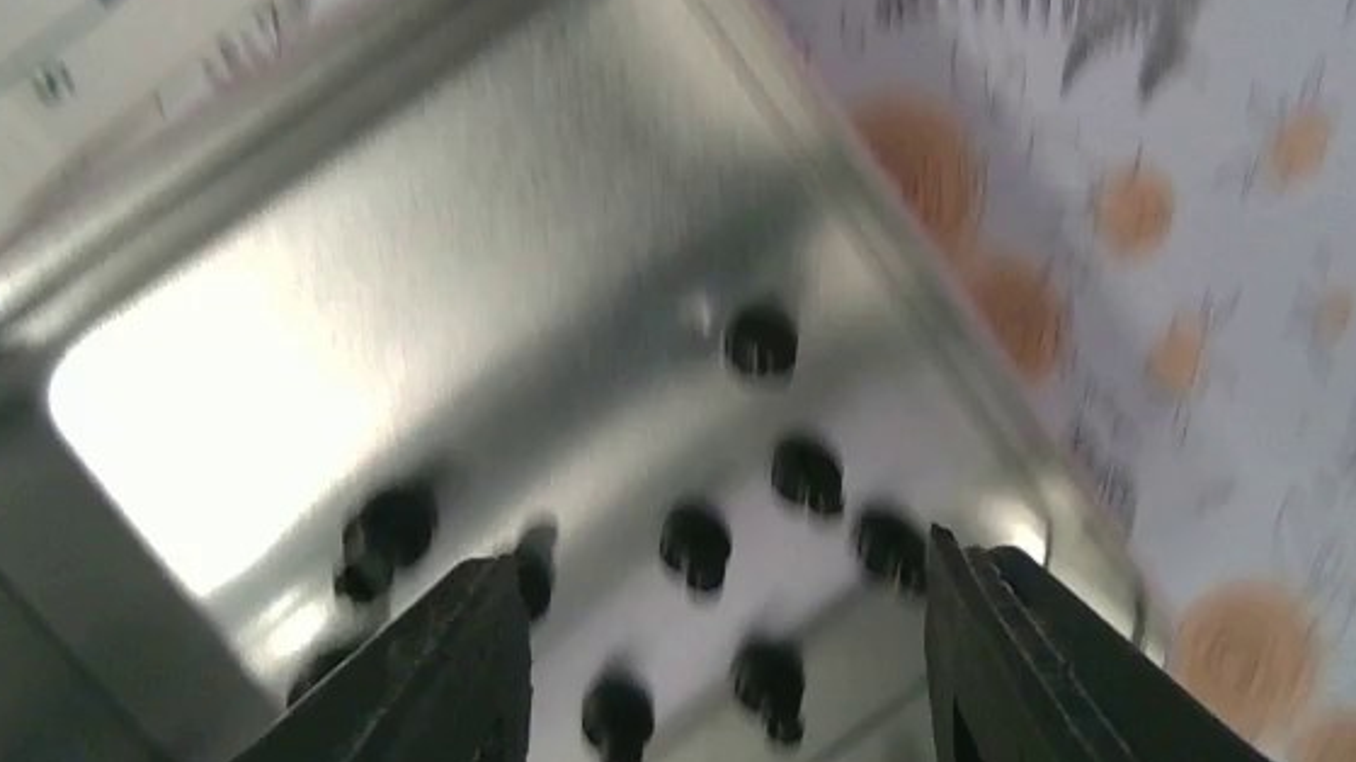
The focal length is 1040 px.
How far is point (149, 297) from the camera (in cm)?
20.7
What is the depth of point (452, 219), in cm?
21.5
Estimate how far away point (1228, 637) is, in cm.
25.1
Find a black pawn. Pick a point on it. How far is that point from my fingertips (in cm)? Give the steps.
Where the fingertips would meet: pixel (751, 613), depth ≈ 9.5 cm
Black pawn: pixel (772, 663), depth ≈ 22.8 cm
Forward = object depth - fingertip depth = 22.8 - 9.5 = 13.3 cm
Right of the fingertips ≈ 0.7 cm
Down from the fingertips ≈ 5.9 cm
Distance = √(forward² + right² + down²) = √(13.3² + 0.7² + 5.9²) = 14.6 cm
